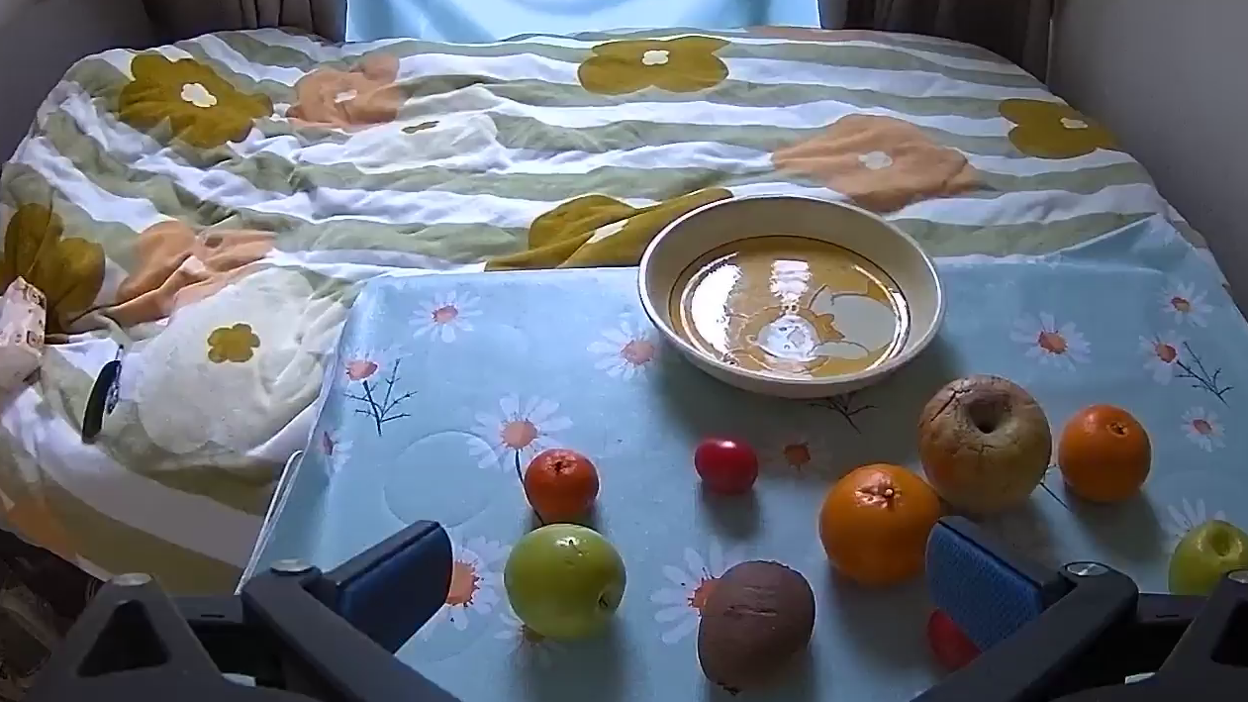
What's the minimum gripper opening that fits around the green apple at <564, 577> in cm? Digits only. 5.4
What's the range from the camera to the green apple at <564, 577> in cm? Digits only. 30.7
Checking: how far is the flowered duvet at <196, 201> from my camera right now in cm? Digits only. 95.4
